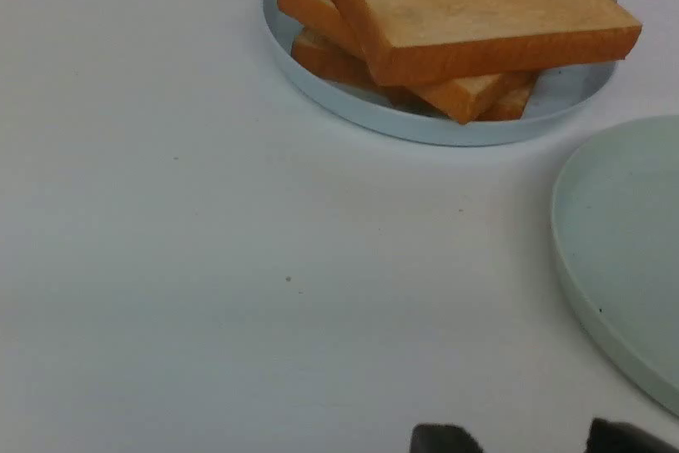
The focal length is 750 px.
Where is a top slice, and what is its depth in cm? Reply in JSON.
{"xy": [441, 30], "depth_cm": 31.3}
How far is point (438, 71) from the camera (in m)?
0.32
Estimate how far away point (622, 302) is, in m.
0.29
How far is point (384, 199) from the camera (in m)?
0.32
